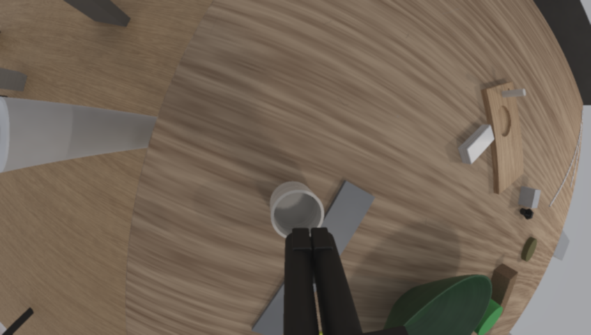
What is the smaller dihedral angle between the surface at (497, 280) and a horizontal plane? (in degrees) ~90°
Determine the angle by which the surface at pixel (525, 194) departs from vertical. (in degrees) ~0°
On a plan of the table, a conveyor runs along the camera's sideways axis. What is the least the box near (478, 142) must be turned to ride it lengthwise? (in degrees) ~32°
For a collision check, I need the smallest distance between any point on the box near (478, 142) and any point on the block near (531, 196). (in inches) ~5 inches
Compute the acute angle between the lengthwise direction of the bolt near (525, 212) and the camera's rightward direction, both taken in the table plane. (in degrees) ~16°
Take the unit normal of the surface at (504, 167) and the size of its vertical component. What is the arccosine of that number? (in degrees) ~0°
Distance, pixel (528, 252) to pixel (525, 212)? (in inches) ~4 inches
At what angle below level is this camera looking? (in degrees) ~79°
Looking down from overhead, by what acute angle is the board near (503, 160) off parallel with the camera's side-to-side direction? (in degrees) ~71°
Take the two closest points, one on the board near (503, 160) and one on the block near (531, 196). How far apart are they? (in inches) ~1 inch
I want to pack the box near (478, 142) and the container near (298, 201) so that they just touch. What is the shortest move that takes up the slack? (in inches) ~6 inches
